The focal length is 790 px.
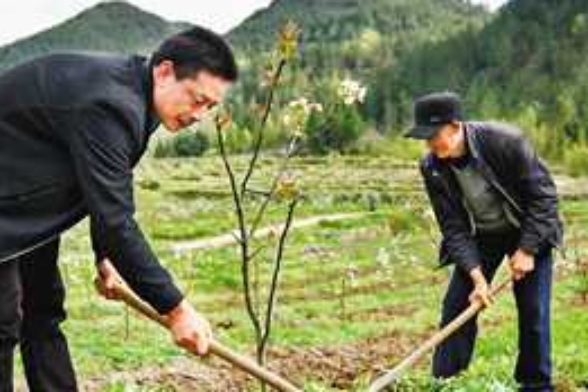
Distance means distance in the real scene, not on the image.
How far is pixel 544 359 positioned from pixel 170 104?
341cm

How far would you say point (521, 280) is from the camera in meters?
5.51

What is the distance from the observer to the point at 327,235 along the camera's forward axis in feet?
84.0

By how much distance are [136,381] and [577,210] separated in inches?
1569

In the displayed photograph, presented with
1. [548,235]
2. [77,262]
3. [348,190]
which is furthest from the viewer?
[348,190]

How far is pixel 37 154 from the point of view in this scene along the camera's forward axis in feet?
10.9

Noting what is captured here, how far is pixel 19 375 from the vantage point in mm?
6549

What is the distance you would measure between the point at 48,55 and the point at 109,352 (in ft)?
15.3

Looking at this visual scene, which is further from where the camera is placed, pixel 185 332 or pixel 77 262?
pixel 77 262

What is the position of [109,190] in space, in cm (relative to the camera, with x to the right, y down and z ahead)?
(-73, -2, 308)

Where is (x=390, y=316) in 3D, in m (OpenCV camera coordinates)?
(1.44, 1.81, 11.68)

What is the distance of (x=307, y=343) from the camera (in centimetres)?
854

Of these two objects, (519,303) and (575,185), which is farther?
(575,185)

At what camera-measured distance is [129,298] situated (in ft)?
11.2

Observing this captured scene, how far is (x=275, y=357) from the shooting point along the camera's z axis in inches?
291

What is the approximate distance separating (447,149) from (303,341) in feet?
12.8

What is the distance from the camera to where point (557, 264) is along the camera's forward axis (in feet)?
66.6

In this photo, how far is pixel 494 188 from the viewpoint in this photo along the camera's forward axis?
5521 millimetres

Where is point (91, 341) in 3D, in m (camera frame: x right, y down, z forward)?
(-2.15, 1.54, 8.16)

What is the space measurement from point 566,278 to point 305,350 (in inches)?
429

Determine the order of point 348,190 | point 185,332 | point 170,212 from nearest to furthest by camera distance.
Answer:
point 185,332
point 170,212
point 348,190

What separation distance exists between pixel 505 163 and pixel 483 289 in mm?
908

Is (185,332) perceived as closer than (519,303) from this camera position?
Yes
